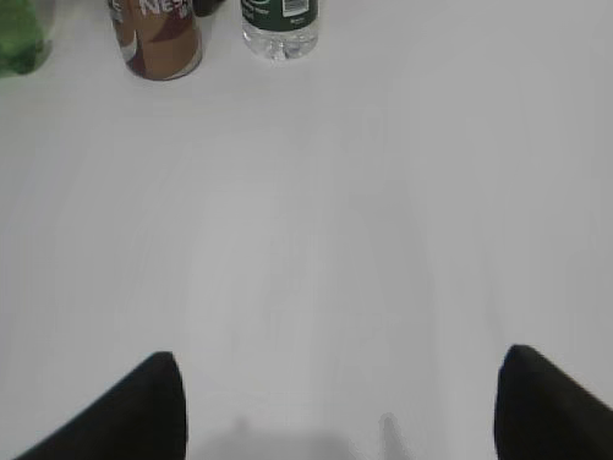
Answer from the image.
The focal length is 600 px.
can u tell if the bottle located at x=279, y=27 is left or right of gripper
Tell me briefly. Should be left.
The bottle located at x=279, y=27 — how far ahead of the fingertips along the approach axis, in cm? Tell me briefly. About 33.7 centimeters along the axis.
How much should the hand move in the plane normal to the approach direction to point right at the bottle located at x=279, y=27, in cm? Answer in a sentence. It's 3.8 centimeters to the left and 5.5 centimeters up in the gripper's frame.
